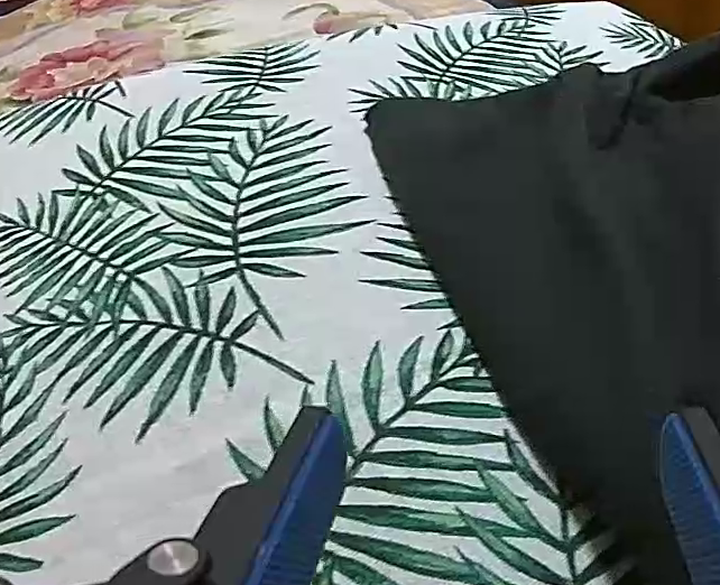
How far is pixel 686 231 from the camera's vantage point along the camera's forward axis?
254mm

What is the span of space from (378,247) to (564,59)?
0.221 m

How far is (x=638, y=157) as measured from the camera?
297 mm

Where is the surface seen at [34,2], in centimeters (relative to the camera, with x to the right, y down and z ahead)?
(-69.1, -55.6, 120.1)

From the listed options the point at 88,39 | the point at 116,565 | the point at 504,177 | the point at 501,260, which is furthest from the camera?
the point at 88,39

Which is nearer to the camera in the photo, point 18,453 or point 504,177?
point 18,453

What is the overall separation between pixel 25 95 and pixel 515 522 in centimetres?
100.6

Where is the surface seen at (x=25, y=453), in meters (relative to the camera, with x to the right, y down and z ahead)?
(-0.117, 0.055, 0.212)

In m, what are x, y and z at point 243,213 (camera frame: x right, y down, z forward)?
(-0.052, -0.034, 0.299)

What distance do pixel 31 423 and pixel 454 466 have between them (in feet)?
0.478

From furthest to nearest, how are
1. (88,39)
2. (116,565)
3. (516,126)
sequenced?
(88,39), (516,126), (116,565)

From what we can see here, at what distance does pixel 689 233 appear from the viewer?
9.93 inches

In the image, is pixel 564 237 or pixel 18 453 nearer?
pixel 18 453

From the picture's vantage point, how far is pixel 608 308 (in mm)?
228

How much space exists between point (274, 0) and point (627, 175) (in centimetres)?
106.8

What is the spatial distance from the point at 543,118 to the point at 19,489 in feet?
0.936

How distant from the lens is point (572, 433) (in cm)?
20.3

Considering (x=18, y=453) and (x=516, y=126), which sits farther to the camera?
(x=516, y=126)

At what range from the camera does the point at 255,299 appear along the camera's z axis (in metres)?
0.261

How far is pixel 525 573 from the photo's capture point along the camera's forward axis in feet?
0.595

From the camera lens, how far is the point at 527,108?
33.4cm

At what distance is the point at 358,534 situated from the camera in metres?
0.194

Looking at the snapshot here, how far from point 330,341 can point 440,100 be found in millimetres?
156
